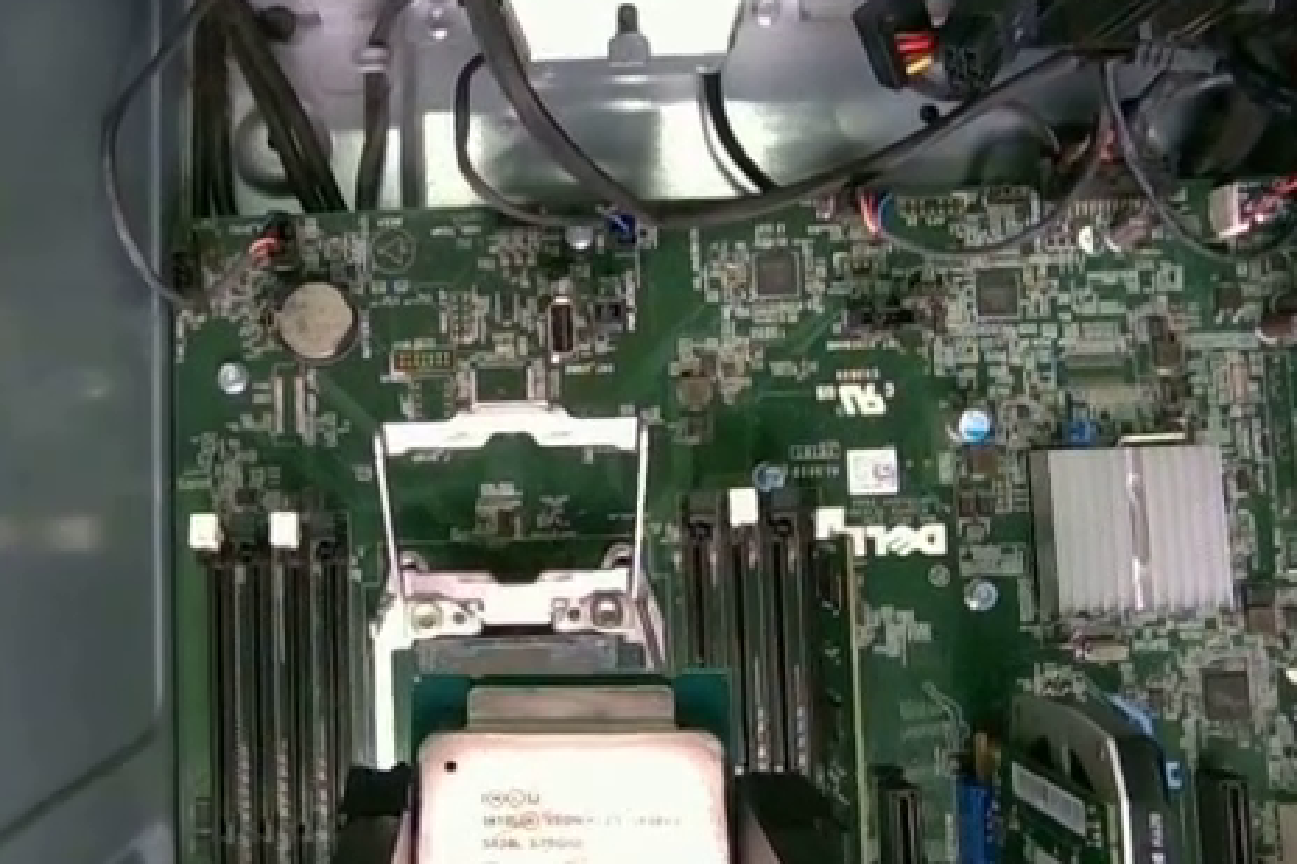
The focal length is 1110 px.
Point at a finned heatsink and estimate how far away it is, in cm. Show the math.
Location: (1130, 524)
Edge pixels: (1036, 538), (1229, 528)
Span in pixels = sqrt((1229 - 1036)^2 + (538 - 528)^2) = 193 px
Actual span ≈ 4.7 cm
Distance = focal length * actual span / span in pixels = 1110 * 4.7 / 193 = 27.0 cm
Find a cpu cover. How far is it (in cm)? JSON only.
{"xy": [510, 434], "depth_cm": 29.7}
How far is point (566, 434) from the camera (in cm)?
29.0
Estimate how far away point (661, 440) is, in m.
0.292
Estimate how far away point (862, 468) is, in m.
0.290
